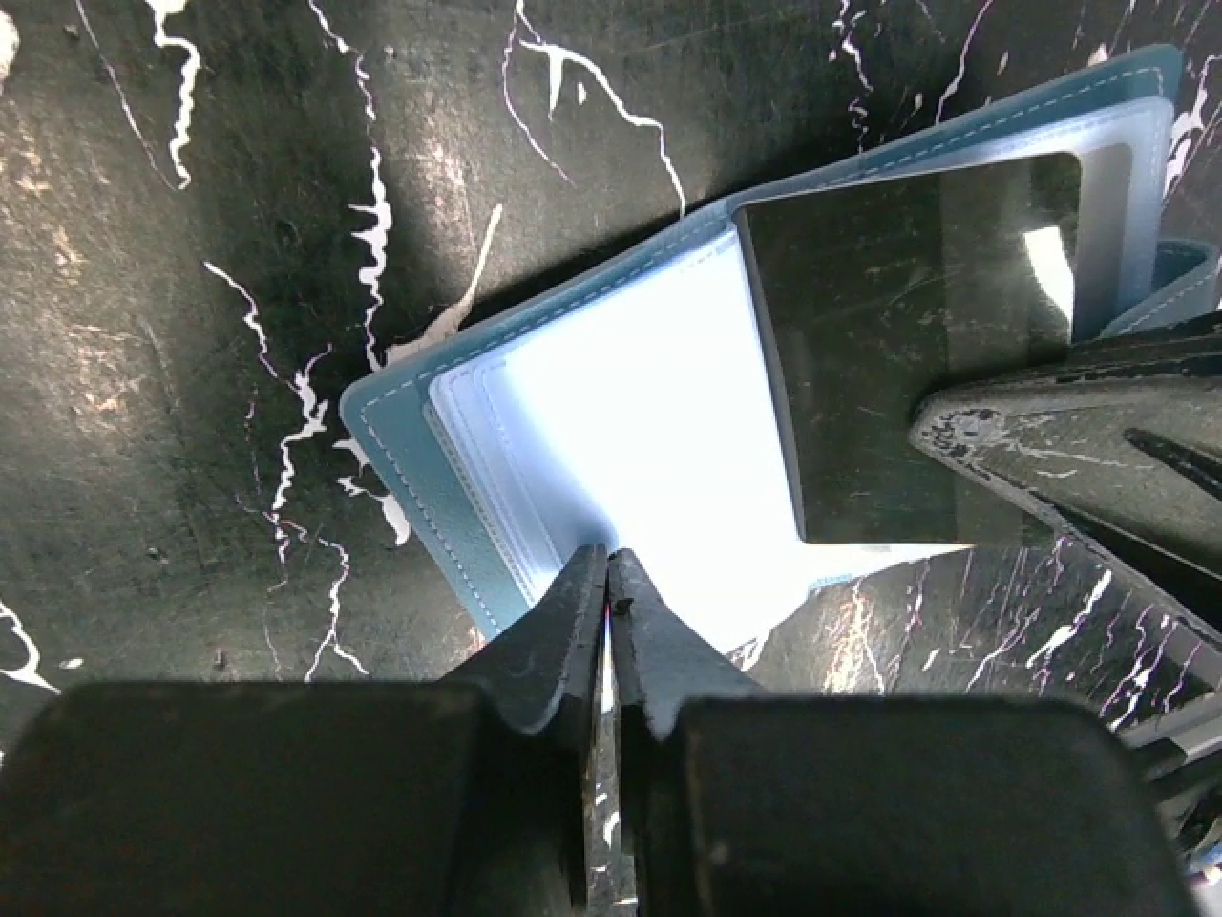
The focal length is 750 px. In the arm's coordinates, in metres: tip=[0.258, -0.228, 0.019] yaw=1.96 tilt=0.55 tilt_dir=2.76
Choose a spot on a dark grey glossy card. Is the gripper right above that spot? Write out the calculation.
Dark grey glossy card: at (902, 287)
Where the gripper would land: (584, 534)
Error right in the picture ≈ 0.052 m
Error up in the picture ≈ 0.054 m
Picture right, in the arm's axes = (cos(yaw), sin(yaw)) = (cos(1.96), sin(1.96)) = (-0.379, 0.925)
Picture up, in the arm's axes = (-sin(yaw), cos(yaw)) = (-0.925, -0.379)
Move = error right × picture right + error up × picture up = 0.052 × (-0.379, 0.925) + 0.054 × (-0.925, -0.379) = (-0.070, 0.028) m
Target = tip + move = (0.258, -0.228) + (-0.070, 0.028) = (0.188, -0.200) m
Length of the move = √((-0.070)² + 0.028²) = 0.075 m
Lined up (within 0.02 m)? 0.075 ≥ 0.02, so no
